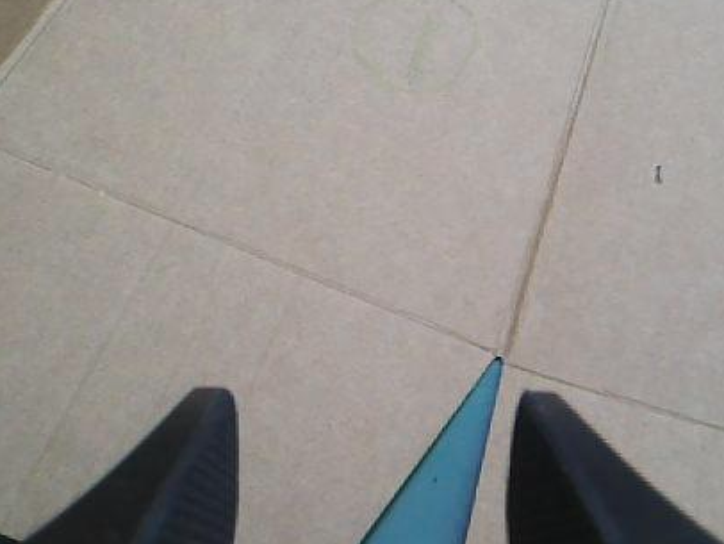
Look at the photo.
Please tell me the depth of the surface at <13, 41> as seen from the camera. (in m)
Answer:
0.311
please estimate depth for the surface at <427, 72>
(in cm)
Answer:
33.3
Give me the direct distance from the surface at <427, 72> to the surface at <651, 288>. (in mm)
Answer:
116
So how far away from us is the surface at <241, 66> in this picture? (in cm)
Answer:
32.2
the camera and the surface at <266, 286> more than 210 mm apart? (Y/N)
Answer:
Y.
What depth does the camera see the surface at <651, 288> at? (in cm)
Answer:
28.8
